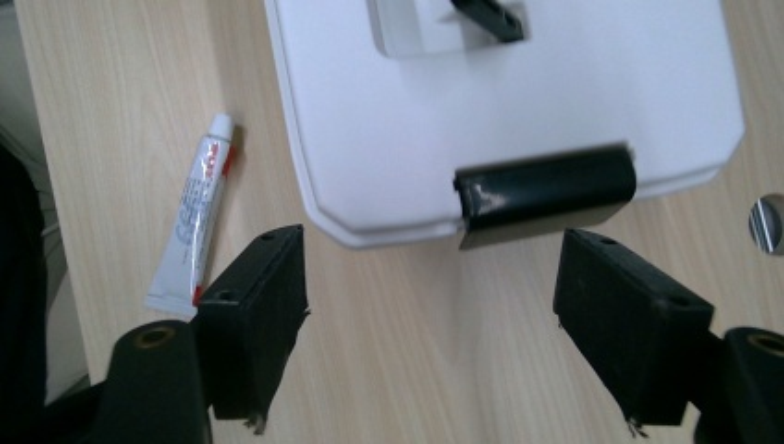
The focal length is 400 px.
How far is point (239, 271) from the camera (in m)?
0.08
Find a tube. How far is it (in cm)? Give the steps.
Location: (193, 226)
Opposite edges: (168, 312), (227, 115)
Span in pixels = √((227 − 168)² + (312 − 115)²) = 206 px
True span ≈ 13.6 cm
Distance = focal length × true span / span in pixels = 400 × 13.6 / 206 = 26.4 cm
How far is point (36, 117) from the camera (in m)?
0.34
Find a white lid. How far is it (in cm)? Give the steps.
Location: (518, 102)
Opposite edges: (285, 123), (742, 123)
Span in pixels = 742 − 285 = 457 px
True span ≈ 17.5 cm
Distance = focal length × true span / span in pixels = 400 × 17.5 / 457 = 15.3 cm
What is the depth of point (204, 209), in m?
0.26
